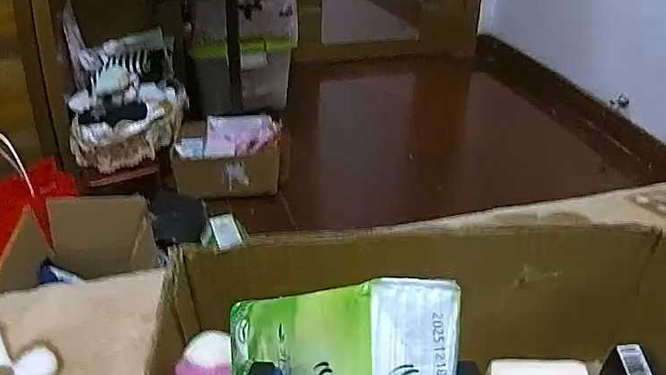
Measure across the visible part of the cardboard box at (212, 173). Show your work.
Actual span ≈ 24.0 cm
Edge pixels: (175, 179), (283, 162)
Apparent span = √((283 - 175)² + (179 - 162)²) = 109 px
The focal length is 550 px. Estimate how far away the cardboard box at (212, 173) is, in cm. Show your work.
Distance from the camera = focal length × actual span / apparent span = 550 × 24.0 / 109 = 121.1 cm
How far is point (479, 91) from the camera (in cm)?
189.5
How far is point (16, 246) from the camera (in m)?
0.650
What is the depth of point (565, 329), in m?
0.291
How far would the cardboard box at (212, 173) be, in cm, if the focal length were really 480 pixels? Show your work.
Distance from the camera = focal length × actual span / apparent span = 480 × 24.0 / 109 = 105.7 cm
